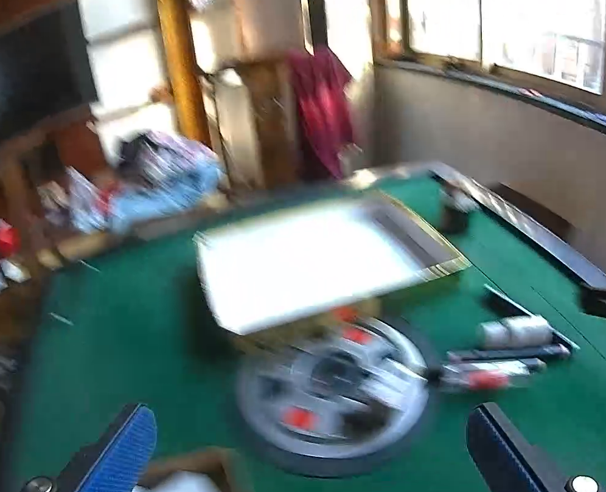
In camera coordinates, the spot at pixel (x=216, y=126) has a depth of 206 cm.
The spot at pixel (x=455, y=150) appears at a camera distance of 159 cm.
The spot at pixel (x=468, y=219) is at a depth of 55 cm.
Comparing the spot at pixel (x=549, y=235) and the spot at pixel (x=252, y=326), the more distant object is the spot at pixel (x=549, y=235).
The spot at pixel (x=187, y=98) has a depth from the camera of 194 cm.
